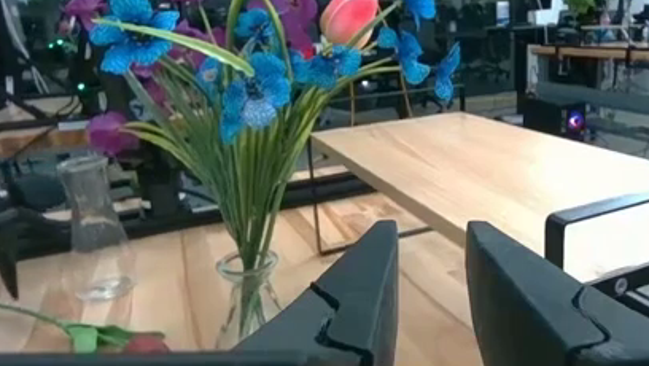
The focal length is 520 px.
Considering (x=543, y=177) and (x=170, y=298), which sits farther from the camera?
(x=170, y=298)

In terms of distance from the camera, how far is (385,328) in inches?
3.24

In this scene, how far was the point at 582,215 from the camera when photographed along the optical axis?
0.206 m

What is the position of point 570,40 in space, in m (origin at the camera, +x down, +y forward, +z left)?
(-0.967, 3.282, -1.666)

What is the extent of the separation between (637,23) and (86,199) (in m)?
3.396

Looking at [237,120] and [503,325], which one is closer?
[503,325]

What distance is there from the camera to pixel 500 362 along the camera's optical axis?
8.1 centimetres

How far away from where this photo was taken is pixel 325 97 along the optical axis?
0.972ft

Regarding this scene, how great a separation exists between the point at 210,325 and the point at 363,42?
12.91 inches

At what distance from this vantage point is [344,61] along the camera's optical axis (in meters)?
0.274

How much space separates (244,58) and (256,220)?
0.127 m

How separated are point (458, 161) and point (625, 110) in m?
2.982

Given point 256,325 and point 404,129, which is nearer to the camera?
point 256,325

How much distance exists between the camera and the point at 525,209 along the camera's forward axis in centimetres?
30.5

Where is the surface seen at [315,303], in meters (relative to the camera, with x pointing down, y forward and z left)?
(0.016, 0.072, 0.001)

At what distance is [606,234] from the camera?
24.3 cm

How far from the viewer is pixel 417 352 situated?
419 mm
